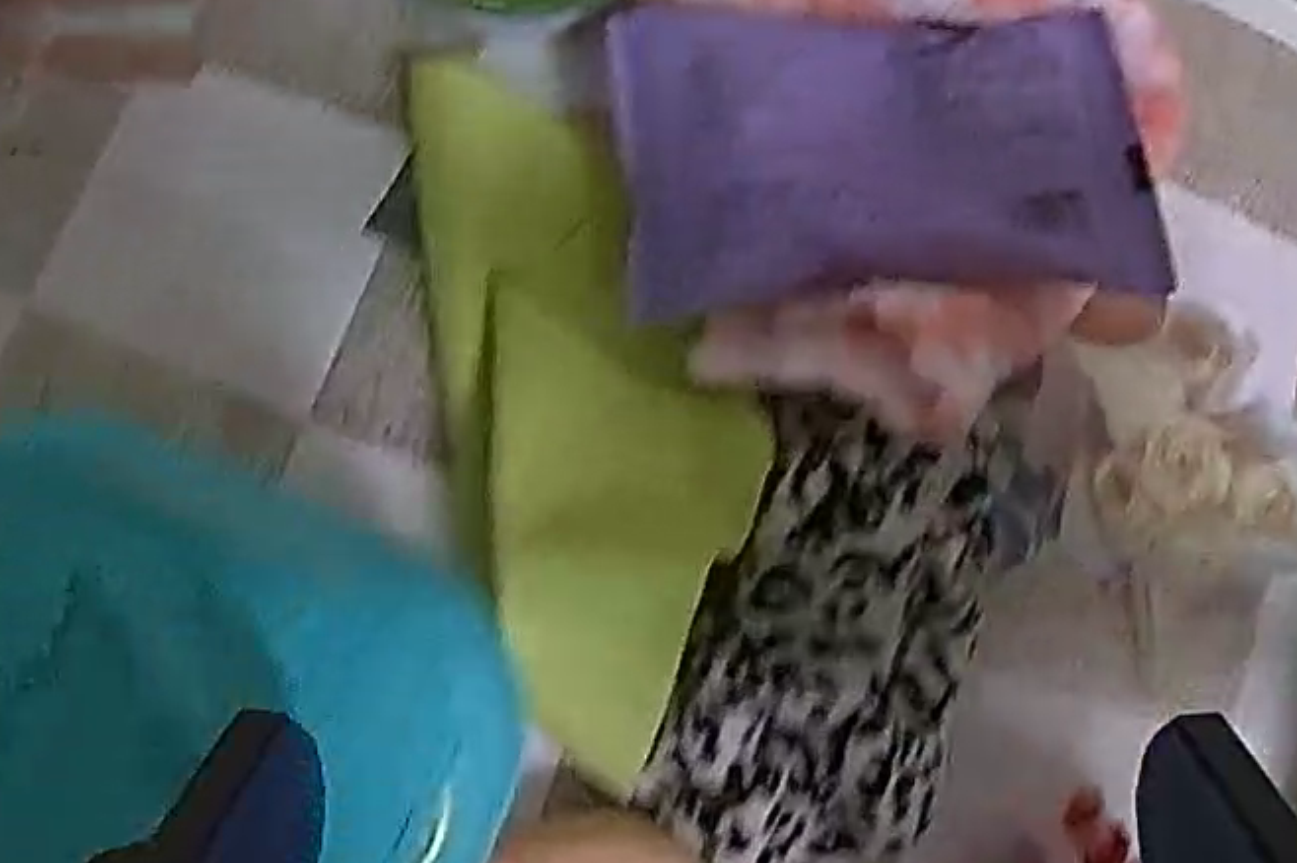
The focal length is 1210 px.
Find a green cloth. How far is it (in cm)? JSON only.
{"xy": [588, 475], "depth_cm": 19.9}
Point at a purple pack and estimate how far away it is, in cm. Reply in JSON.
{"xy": [889, 152], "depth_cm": 21.5}
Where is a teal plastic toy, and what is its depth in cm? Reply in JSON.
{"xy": [135, 767], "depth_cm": 11.6}
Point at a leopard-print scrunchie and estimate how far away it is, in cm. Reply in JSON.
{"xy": [822, 651], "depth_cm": 19.1}
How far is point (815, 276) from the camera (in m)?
0.207
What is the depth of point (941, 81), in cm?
22.4
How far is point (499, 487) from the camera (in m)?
0.195
